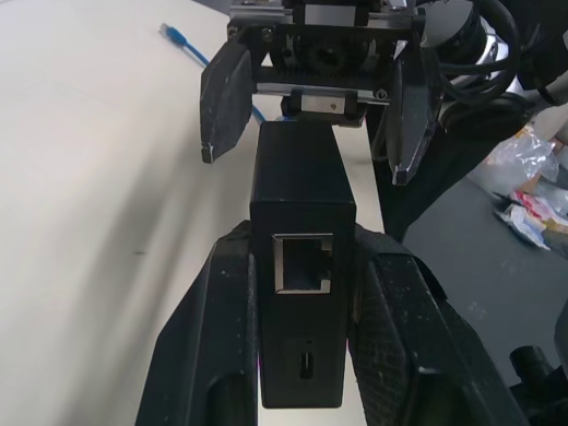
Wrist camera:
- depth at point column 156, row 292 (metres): 0.22
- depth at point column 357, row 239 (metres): 0.09
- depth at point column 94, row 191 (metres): 0.25
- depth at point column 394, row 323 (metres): 0.06
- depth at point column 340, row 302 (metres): 0.08
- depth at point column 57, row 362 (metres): 0.17
